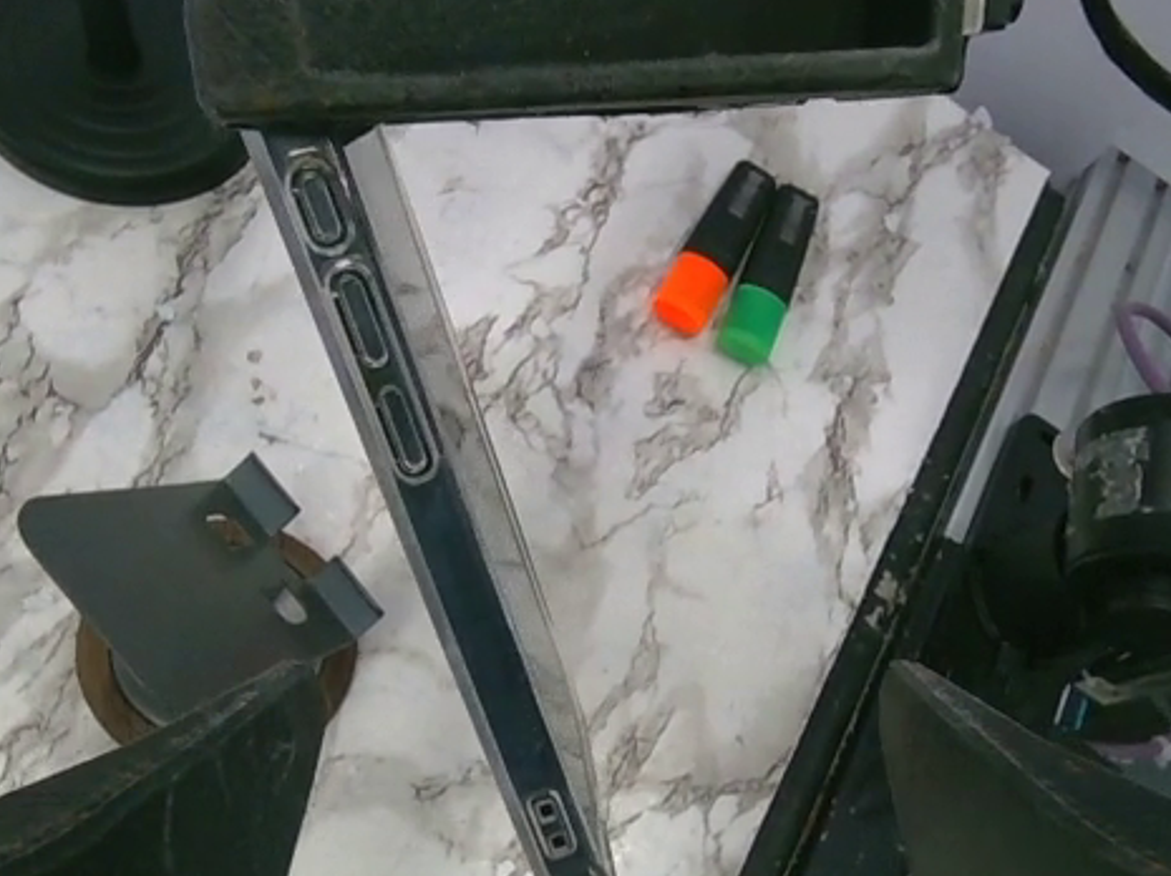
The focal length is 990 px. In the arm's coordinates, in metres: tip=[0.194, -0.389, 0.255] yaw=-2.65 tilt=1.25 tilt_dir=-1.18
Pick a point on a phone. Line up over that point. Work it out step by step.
Phone: pixel (338, 195)
Spot straight below the gripper: (428, 830)
Error right in the image ≈ -0.044 m
Error up in the image ≈ 0.047 m
Image right, in the arm's axes = (cos(yaw), sin(yaw)) = (cos(-2.65), sin(-2.65)) = (-0.882, -0.472)
Image up, in the arm's axes = (-sin(yaw), cos(yaw)) = (0.472, -0.882)
Move = error right · image right + error up · image up = -0.044 · (-0.882, -0.472) + 0.047 · (0.472, -0.882) = (0.061, -0.021) m
Target = tip + move = (0.194, -0.389) + (0.061, -0.021) = (0.255, -0.410) m
Distance to move = √(0.061² + (-0.021)²) = 0.065 m
Lined up to begin with (within 0.02 m)? 0.065 ≥ 0.02, so no
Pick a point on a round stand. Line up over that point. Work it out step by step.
Round stand: pixel (74, 51)
Spot straight below the gripper: (428, 830)
Error right in the image ≈ -0.166 m
Error up in the image ≈ 0.293 m
Image right, in the arm's axes = (cos(yaw), sin(yaw)) = (cos(-2.65), sin(-2.65)) = (-0.882, -0.472)
Image up, in the arm's axes = (-sin(yaw), cos(yaw)) = (0.472, -0.882)
Move = error right · image right + error up · image up = -0.166 · (-0.882, -0.472) + 0.293 · (0.472, -0.882) = (0.285, -0.180) m
Target = tip + move = (0.194, -0.389) + (0.285, -0.180) = (0.479, -0.569) m
Distance to move = √(0.285² + (-0.180)²) = 0.337 m
Lined up to begin with (within 0.02 m)? 0.337 ≥ 0.02, so no
